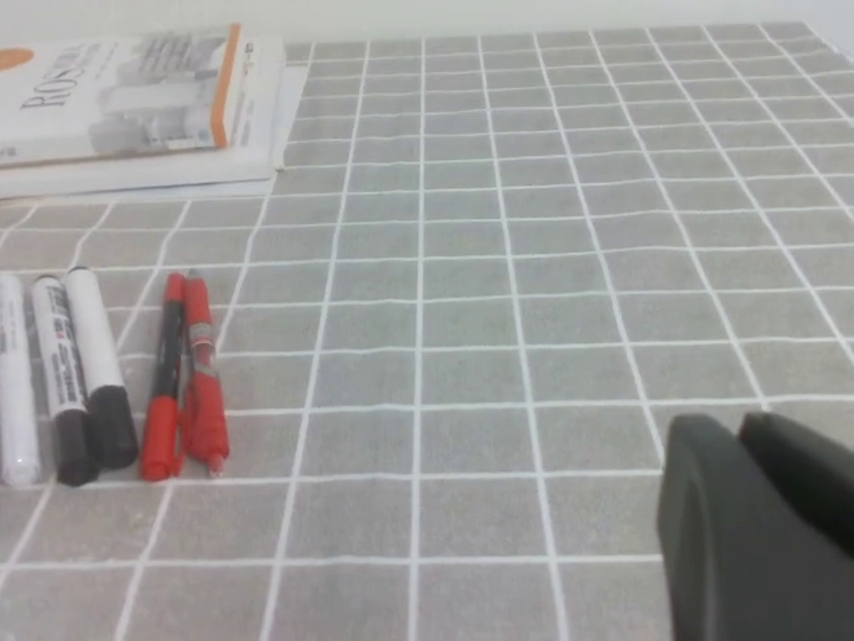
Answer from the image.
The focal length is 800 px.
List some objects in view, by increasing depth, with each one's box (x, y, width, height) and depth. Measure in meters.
- red pen: [140, 274, 45, 208], 0.313 m
- white marker: [64, 267, 75, 202], 0.317 m
- red pen: [184, 270, 46, 207], 0.322 m
- white marker: [32, 276, 67, 210], 0.341 m
- book: [0, 36, 306, 163], 0.531 m
- book: [0, 24, 243, 144], 0.533 m

